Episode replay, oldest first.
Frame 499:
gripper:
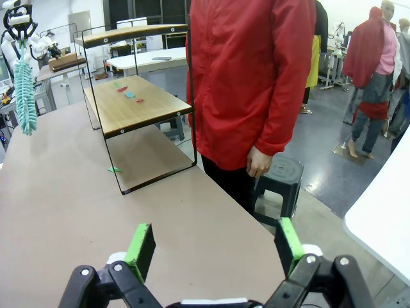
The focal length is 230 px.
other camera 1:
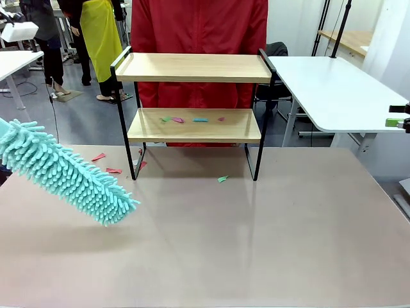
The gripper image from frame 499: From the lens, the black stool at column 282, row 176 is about 121.5 cm away.
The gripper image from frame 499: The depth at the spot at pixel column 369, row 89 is 164.5 cm.
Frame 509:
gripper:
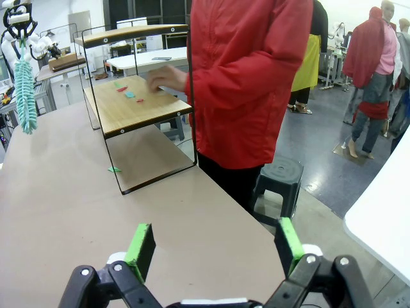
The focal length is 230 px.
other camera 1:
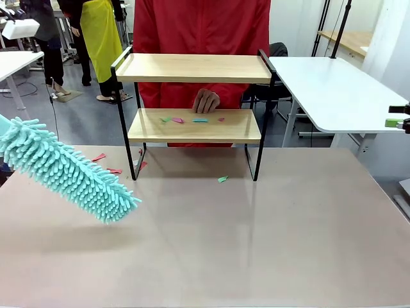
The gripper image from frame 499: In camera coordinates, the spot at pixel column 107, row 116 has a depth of 48.8 cm.
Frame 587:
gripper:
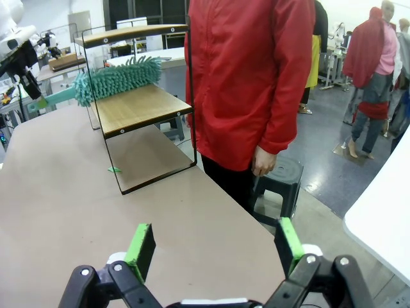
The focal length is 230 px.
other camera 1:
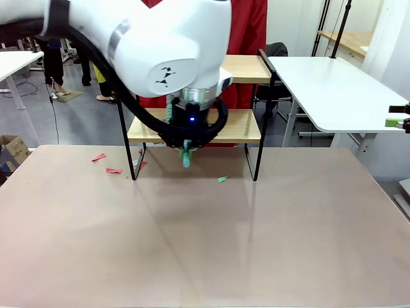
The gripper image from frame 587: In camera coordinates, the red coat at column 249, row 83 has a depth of 59.9 cm.
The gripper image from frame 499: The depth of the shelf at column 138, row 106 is 52.9 cm.
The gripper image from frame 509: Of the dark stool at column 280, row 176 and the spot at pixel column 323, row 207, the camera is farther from the spot at pixel column 323, row 207.
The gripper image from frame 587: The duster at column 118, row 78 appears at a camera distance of 59.1 cm.
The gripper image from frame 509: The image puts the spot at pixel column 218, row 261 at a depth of 37.6 cm.
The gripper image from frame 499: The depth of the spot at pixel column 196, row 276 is 35.3 cm.
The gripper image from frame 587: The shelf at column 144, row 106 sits 52.4 cm from the camera.
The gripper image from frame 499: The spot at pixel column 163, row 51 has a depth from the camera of 224.2 cm.
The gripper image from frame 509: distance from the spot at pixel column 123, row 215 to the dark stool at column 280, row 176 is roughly 95.3 cm
